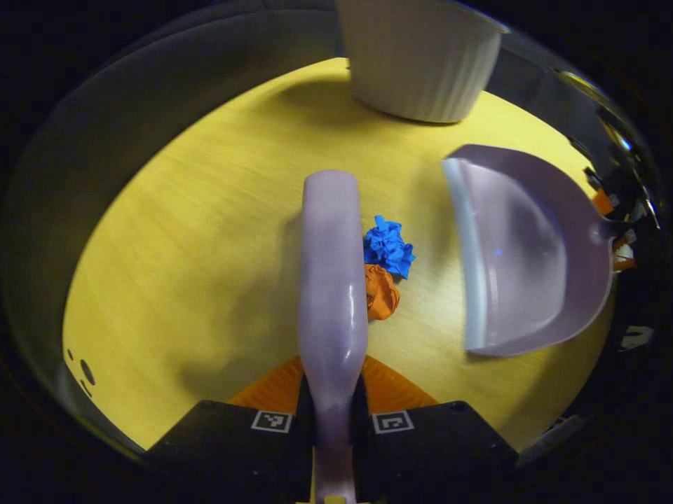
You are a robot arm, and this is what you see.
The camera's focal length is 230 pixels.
A straight line from the spot at pixel (494,227) to the yellow wooden worktop at (201,266) would be 27.3 cm long.
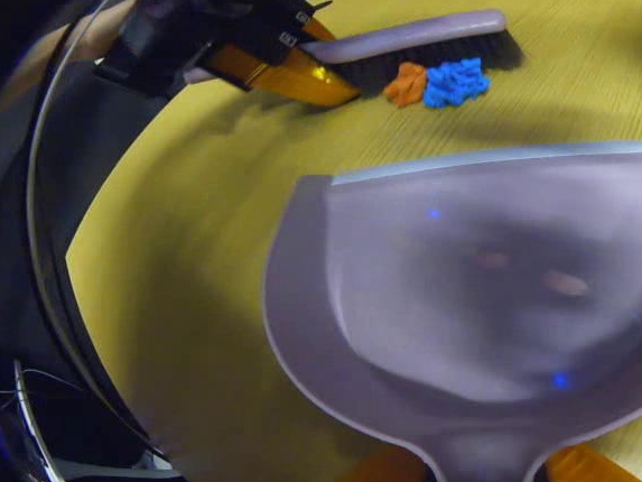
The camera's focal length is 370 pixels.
A straight line from the lilac pan at (500,281) to the blue wad at (455,82) would be 16.6 cm long.
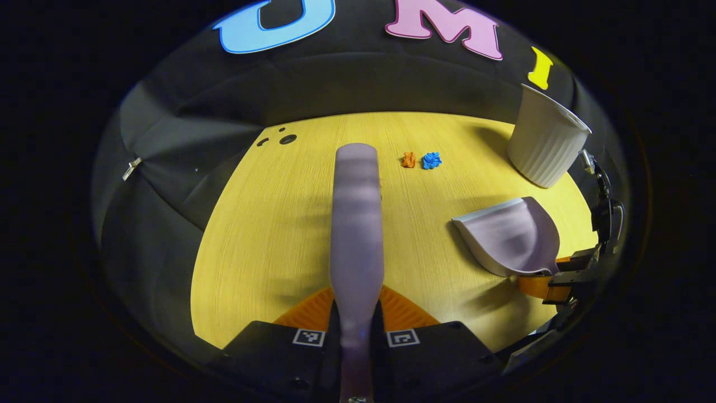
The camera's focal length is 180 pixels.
A straight line from the spot at pixel (284,270) to the desktop at (268,235) would be 7.9 cm long.
